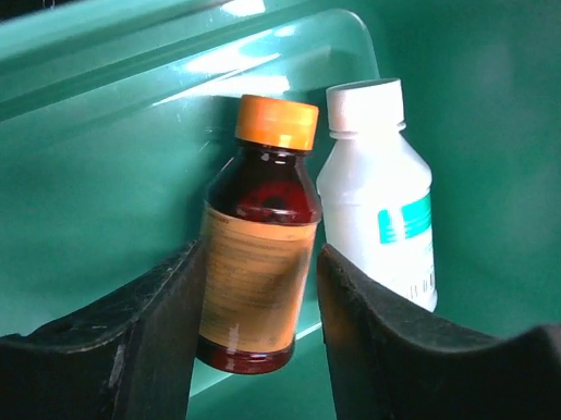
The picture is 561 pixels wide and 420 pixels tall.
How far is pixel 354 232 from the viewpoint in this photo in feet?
0.54

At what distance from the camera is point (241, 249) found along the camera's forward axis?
14.0cm

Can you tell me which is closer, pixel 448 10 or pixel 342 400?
pixel 342 400

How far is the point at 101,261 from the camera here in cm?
16.8

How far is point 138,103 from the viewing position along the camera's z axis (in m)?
0.16

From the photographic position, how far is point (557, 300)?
0.15m

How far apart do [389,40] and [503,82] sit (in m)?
0.06

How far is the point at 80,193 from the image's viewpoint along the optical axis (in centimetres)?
15.8

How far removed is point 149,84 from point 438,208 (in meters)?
0.13

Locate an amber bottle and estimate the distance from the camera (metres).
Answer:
(263, 217), 0.138 metres

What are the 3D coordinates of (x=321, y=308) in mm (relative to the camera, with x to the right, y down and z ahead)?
(13, 32, 139)

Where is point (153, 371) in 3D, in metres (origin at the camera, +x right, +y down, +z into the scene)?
(-0.026, 0.033, 0.086)

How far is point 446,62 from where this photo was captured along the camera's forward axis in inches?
6.08

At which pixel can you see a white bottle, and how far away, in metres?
(381, 207), 0.159 metres

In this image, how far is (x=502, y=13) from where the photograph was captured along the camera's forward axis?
0.13 meters

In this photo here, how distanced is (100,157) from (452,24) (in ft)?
0.44

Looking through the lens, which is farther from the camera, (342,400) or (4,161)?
(4,161)

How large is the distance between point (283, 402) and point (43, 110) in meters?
0.15

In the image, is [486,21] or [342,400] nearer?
[342,400]
